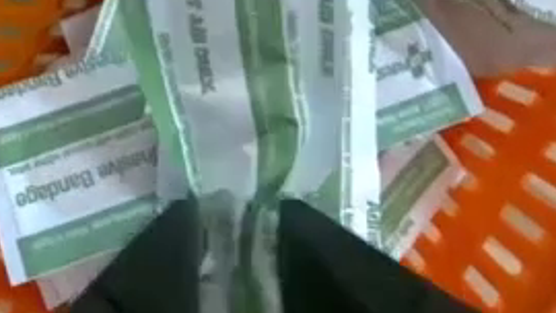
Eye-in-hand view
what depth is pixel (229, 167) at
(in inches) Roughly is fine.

The depth is 4 in.

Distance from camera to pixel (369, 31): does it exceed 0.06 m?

yes

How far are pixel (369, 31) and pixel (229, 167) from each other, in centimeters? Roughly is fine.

Around 3 cm, point to point.

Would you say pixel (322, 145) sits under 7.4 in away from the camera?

yes

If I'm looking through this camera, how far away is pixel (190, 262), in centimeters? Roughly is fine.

9 cm from the camera.

